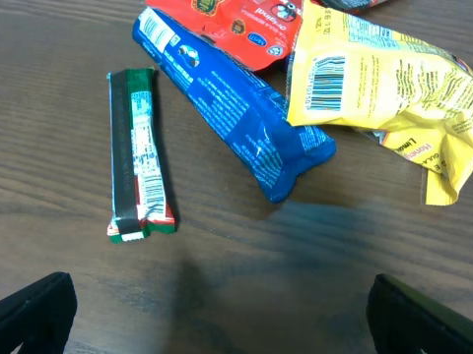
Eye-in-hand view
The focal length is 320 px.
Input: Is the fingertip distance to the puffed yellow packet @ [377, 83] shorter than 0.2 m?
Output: yes
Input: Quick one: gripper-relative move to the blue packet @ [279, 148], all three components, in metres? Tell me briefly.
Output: 0.036 m to the right, 0.006 m up and 0.103 m forward, relative to the hand.
